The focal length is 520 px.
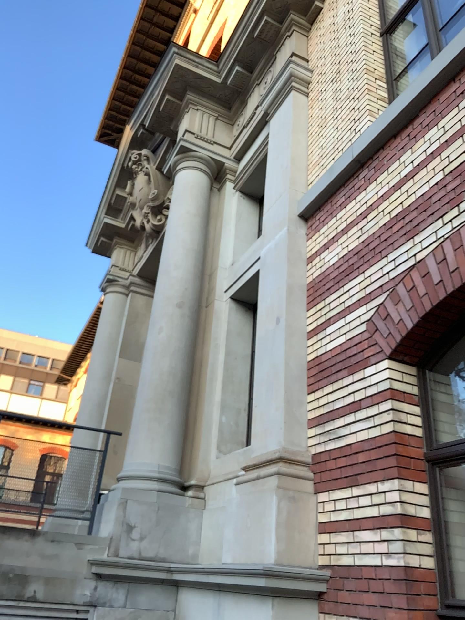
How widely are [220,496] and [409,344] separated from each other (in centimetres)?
233

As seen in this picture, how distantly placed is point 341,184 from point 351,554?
3112 mm

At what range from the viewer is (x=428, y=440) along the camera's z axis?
130 inches

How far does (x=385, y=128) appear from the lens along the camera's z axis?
4191 mm

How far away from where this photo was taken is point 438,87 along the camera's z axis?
12.6ft

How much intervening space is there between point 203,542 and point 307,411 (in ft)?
4.70

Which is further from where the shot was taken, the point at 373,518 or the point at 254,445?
the point at 254,445

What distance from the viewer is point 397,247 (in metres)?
3.76

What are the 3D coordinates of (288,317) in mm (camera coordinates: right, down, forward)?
(526, 127, 4805)

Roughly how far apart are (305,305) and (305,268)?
0.40 m

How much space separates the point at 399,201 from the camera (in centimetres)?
387

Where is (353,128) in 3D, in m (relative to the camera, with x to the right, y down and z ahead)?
(1.15, -1.66, 4.89)

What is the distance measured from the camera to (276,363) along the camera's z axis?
463 centimetres

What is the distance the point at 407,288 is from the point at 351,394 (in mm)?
887

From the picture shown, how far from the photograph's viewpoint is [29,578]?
4.31 m

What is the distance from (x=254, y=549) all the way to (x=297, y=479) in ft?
1.92

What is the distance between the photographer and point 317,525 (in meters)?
3.72

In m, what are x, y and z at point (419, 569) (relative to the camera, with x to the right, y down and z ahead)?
(1.07, 1.52, 2.96)

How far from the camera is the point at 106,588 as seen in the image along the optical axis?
4547mm
